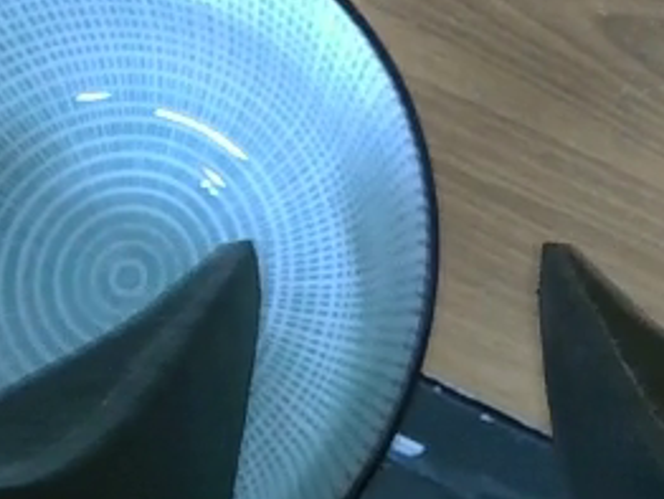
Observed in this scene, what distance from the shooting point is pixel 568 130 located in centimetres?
25.8

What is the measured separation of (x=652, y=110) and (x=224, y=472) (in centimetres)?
16.0

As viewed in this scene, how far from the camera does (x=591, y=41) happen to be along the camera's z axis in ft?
0.765

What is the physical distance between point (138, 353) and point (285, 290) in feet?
0.209

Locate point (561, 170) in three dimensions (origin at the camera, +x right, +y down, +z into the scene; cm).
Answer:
(6.4, -2.2, 27.1)

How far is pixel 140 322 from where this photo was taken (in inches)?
4.39

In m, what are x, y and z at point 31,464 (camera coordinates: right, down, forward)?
(-0.021, 0.015, 0.075)

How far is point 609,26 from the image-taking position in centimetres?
22.8

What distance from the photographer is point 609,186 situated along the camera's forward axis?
267mm

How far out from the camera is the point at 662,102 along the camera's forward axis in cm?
23.8

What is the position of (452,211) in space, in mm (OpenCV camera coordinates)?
(37, -12, 304)

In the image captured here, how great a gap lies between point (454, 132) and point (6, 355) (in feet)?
0.472

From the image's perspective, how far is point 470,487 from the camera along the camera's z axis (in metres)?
0.431

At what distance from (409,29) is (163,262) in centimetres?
11.0

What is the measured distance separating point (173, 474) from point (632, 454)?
49 millimetres

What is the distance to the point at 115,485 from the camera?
0.287ft

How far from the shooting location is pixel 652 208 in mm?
266
